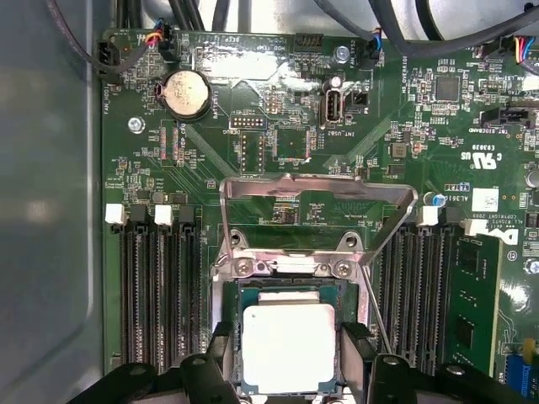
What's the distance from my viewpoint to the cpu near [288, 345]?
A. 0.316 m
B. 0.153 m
B.
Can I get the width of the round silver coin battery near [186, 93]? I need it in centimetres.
2.2 cm.
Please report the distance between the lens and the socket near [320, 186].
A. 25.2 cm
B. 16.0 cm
B.
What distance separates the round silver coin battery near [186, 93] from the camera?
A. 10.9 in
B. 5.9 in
B.
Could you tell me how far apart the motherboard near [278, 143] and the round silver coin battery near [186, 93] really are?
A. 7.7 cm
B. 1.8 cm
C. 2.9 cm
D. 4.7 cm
D.
